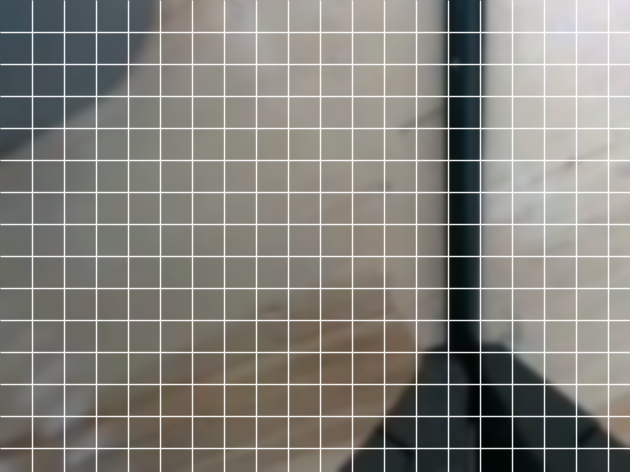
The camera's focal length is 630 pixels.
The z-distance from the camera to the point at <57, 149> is 0.104 meters.
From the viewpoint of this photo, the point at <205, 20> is 0.099 meters away.
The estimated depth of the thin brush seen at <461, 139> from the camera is 0.096 meters.
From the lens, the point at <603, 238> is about 0.097 meters away.
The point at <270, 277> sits 0.103 meters from the camera.
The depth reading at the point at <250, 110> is 0.100 meters.
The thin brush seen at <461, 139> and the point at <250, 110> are 0.033 meters apart.
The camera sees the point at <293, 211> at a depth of 0.101 meters.
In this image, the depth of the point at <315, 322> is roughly 0.103 meters.
